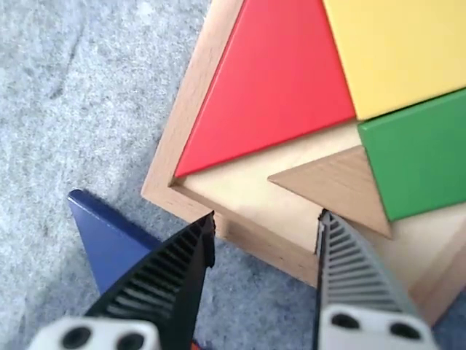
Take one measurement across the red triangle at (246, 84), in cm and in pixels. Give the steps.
True size: about 3.9 cm
Endpoints: (230, 35), (268, 147)
Size in pixels = sqrt((268 - 230)^2 + (147 - 35)^2) = 118 px
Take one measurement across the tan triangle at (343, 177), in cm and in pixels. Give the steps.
True size: about 2.5 cm
Endpoints: (328, 209), (359, 145)
Size in pixels = sqrt((359 - 328)^2 + (209 - 145)^2) = 71 px
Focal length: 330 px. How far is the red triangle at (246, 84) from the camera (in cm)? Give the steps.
Distance = focal length * true size / size in pixels = 330 * 3.9 / 118 = 10.9 cm
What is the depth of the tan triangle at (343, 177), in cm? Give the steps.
Distance = focal length * true size / size in pixels = 330 * 2.5 / 71 = 11.6 cm
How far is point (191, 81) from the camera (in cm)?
11.7
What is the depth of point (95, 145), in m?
0.141
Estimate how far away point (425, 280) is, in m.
0.119
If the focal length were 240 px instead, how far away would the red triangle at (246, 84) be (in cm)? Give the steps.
Distance = focal length * true size / size in pixels = 240 * 3.9 / 118 = 7.9 cm
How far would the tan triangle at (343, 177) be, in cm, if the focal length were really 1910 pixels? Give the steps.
Distance = focal length * true size / size in pixels = 1910 * 2.5 / 71 = 67.3 cm
